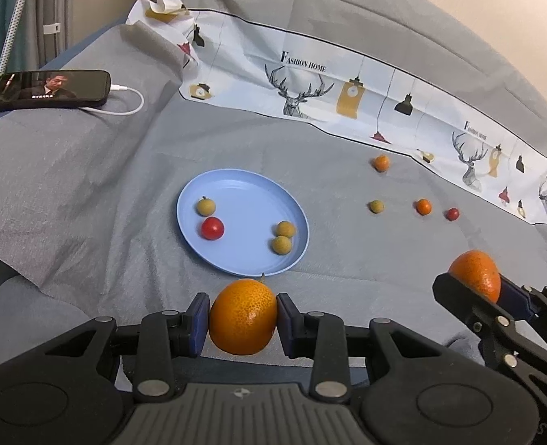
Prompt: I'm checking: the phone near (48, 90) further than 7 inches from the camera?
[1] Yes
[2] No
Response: [1] Yes

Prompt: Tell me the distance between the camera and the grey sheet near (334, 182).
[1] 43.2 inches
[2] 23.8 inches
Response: [2] 23.8 inches

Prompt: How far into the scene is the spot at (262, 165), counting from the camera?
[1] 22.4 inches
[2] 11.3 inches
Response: [1] 22.4 inches

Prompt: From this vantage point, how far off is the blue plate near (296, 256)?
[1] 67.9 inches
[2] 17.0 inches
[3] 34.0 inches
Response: [2] 17.0 inches

